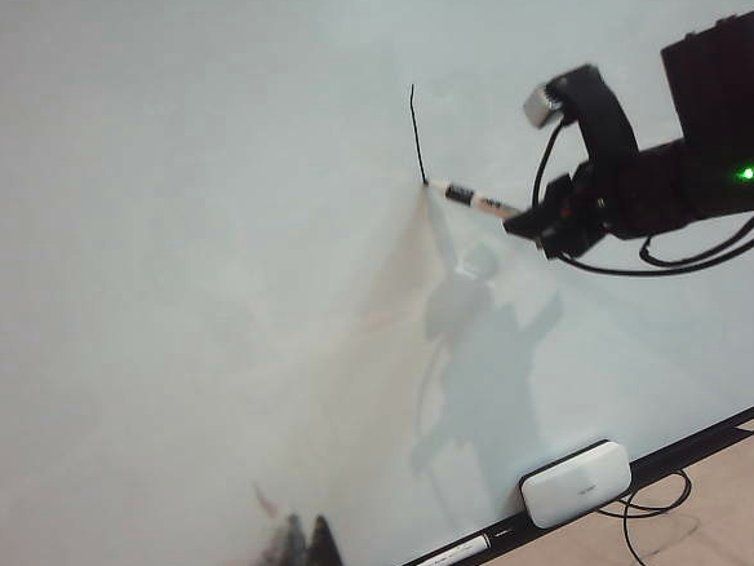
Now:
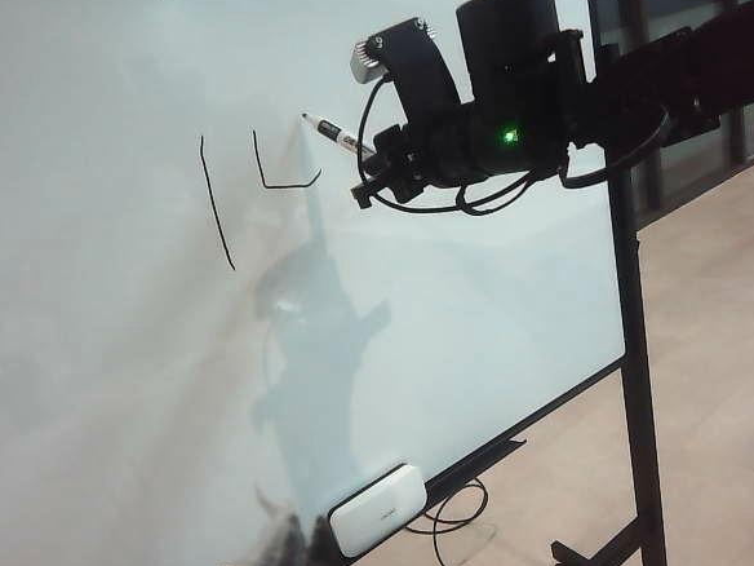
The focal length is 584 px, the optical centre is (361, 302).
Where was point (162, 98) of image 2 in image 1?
[376, 47]
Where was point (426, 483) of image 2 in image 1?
[632, 463]
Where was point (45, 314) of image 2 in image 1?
[266, 261]
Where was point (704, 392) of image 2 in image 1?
out of view
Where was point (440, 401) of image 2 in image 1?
[655, 376]
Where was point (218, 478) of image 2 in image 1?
[412, 430]
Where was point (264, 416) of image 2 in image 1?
[459, 374]
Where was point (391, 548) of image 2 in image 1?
[579, 526]
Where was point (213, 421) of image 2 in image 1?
[410, 374]
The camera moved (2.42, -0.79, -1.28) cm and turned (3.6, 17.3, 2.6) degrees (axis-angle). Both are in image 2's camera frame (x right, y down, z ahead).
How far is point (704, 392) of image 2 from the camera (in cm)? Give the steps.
Same point in image 1: out of view, so can't triangulate
Depth by eye ≈ 195.4 cm
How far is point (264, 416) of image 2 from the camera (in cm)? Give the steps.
Same point in image 1: (459, 374)
Lens distortion: small
Corrected for the turn = (459, 374) rotated by (-3.6, -17.3, -2.6) degrees = (285, 411)
Disparity in x = 285 − 264 = 21 px
Pixels from centre = 285 − 361 = -76 px
Depth = (focal length × move right − pixels from centre × move ahead) / disparity = (584 × 2.42 − (-76) × (-1.28)) / 21 = (1413.28 − 97.28) / 21 = 1316 / 21 = 62.7 cm
